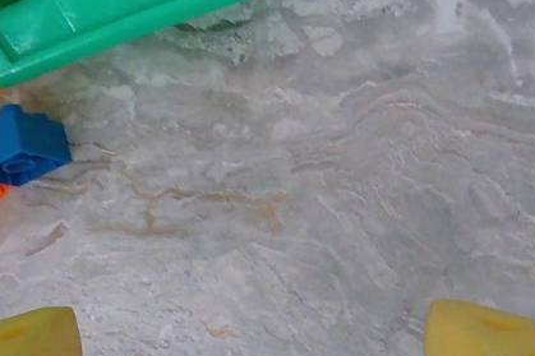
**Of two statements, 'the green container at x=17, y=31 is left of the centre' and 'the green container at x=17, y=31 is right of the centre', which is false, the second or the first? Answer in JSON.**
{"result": "the second"}

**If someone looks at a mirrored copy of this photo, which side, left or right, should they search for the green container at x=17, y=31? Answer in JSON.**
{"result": "right"}

